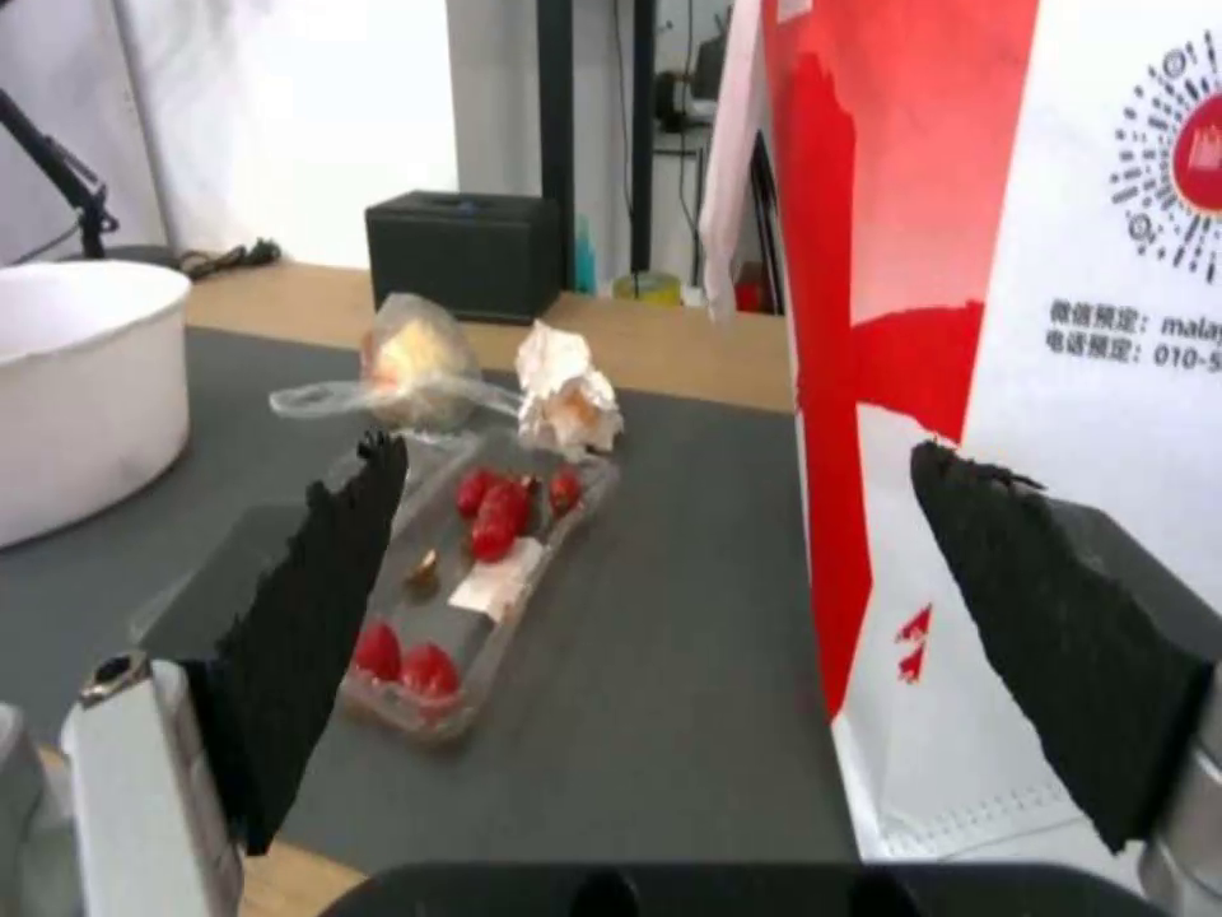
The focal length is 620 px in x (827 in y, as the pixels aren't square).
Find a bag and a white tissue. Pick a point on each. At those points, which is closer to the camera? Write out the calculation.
Bag: pixel (999, 170), depth: about 17.2 cm
White tissue: pixel (570, 412), depth: about 47.4 cm
Comparison: 17.2 < 47.4
Closer to the camera: bag
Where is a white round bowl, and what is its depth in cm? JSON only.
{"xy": [96, 422], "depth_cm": 39.1}
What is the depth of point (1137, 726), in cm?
7.7
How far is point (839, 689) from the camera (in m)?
0.247
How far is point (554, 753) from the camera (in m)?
0.285
